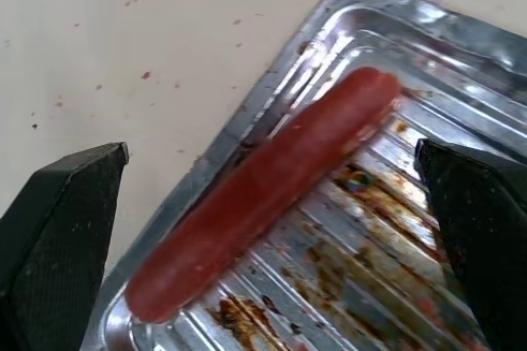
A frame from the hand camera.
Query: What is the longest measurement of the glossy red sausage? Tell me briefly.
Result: 10.3 cm.
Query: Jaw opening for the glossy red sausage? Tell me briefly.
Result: It measures about 2.0 cm.
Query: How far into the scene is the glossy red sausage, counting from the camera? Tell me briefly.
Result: It's roughly 12.0 cm from the lens.
